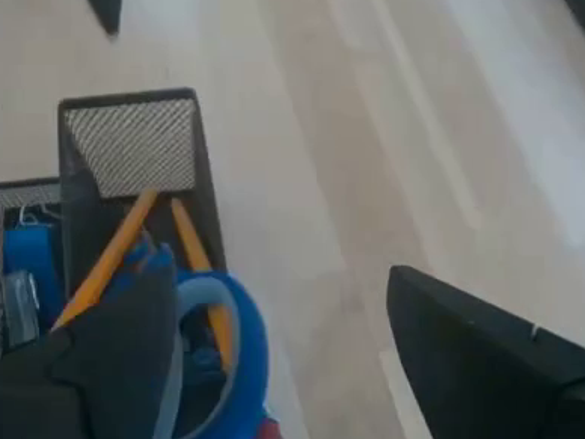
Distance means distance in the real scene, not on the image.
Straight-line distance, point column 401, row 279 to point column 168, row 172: 144 mm.
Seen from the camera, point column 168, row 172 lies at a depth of 219 mm.
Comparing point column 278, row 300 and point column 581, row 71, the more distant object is point column 581, row 71.
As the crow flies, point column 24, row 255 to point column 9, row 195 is 39 mm.
